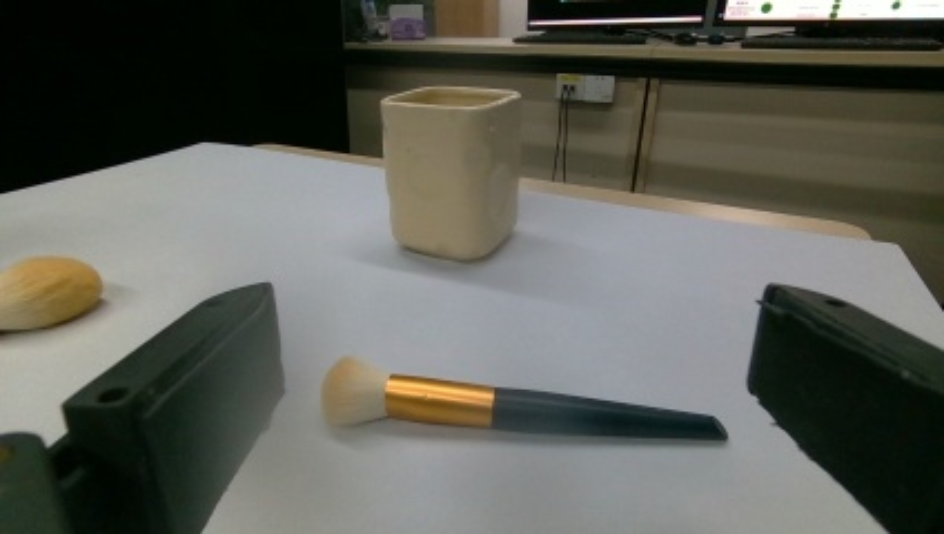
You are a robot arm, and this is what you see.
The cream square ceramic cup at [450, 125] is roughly 9.4 cm across.
